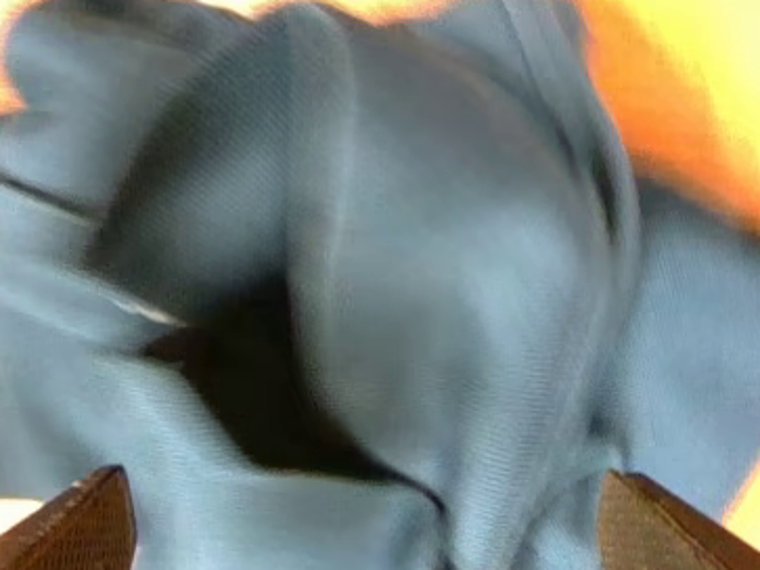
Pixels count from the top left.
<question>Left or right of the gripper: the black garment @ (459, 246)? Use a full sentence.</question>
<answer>To line up with the black garment @ (459, 246), the gripper must shift right.</answer>
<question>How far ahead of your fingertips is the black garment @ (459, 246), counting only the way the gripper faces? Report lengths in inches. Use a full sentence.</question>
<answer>In the gripper's forward direction, the gap from the tips to the black garment @ (459, 246) measures 3.1 in.</answer>
